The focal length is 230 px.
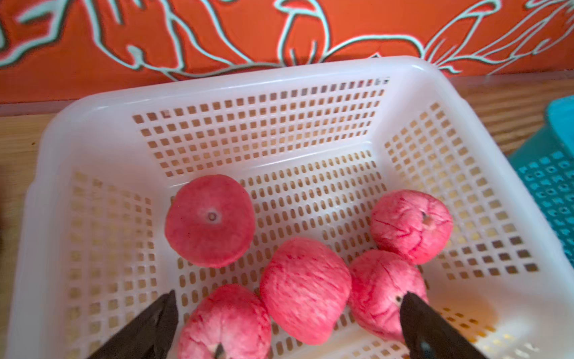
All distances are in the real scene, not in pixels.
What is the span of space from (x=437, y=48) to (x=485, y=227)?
284 millimetres

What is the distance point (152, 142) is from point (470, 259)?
0.324 m

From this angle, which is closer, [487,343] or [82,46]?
[487,343]

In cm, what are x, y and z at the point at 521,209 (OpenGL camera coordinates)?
(19.8, -2.4, -18.8)

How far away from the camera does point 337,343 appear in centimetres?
22.0

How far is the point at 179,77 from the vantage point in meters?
0.303

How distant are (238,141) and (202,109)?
0.164 feet

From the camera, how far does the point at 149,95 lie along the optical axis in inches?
6.98

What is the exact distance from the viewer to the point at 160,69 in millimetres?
288

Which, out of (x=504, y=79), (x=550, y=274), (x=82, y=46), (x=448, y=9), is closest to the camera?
(x=550, y=274)

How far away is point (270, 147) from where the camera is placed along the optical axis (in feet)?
0.850

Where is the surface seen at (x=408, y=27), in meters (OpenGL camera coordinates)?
(0.171, 0.199, -0.312)

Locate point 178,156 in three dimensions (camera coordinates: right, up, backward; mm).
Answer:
(-109, 22, -228)

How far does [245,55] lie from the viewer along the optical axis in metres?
0.296

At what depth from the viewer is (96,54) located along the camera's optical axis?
25.7 centimetres

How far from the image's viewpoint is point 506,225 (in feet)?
0.652

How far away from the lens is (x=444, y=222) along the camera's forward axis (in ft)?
0.674

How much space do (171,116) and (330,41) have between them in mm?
230

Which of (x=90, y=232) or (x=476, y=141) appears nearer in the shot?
(x=90, y=232)

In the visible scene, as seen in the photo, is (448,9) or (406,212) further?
(448,9)

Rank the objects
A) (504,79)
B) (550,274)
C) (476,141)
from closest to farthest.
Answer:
(550,274)
(476,141)
(504,79)

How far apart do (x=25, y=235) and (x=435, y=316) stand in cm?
20.7

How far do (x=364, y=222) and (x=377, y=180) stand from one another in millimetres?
57
